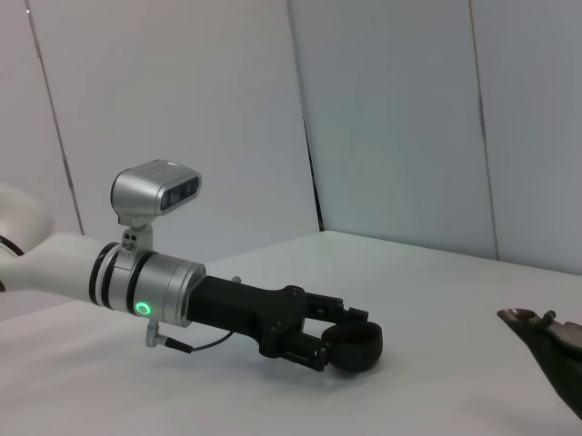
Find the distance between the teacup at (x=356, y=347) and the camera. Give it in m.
0.446

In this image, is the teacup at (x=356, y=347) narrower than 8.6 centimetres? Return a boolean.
True

